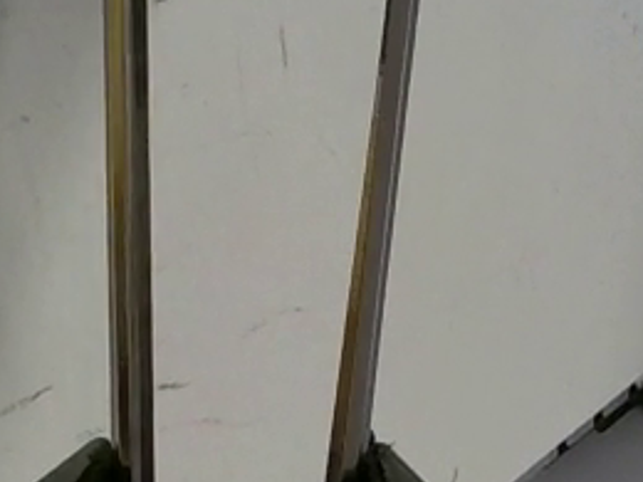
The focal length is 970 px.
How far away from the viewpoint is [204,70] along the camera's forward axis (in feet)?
0.791

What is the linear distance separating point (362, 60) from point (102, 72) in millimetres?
81

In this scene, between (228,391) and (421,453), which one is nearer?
(228,391)

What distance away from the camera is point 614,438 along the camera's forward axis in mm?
524

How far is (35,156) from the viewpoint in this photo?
0.718 feet

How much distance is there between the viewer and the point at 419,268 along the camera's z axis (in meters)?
0.329

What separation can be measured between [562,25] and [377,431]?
0.152m

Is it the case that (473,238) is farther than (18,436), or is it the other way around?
(473,238)

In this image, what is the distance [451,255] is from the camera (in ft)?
1.109

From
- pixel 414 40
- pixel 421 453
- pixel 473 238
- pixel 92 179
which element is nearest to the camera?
pixel 92 179

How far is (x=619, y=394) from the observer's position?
18.67 inches

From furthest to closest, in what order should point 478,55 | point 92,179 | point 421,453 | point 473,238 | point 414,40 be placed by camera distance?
1. point 421,453
2. point 473,238
3. point 478,55
4. point 414,40
5. point 92,179

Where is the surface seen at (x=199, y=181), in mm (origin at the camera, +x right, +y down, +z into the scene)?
(-32, -15, 253)

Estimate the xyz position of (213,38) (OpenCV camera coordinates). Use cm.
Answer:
(-2.6, -4.8, 23.9)

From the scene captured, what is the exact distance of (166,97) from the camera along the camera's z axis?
237 millimetres

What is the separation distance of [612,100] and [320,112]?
143 mm

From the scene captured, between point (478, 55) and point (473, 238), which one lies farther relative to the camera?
point (473, 238)

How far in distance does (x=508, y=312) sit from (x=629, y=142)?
3.19 inches

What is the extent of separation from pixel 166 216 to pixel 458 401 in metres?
0.175

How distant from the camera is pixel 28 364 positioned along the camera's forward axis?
0.238 m

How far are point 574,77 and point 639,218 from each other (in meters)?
0.097

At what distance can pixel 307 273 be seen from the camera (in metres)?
0.294

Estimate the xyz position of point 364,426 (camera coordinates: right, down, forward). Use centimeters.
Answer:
(1.5, 6.5, 33.6)
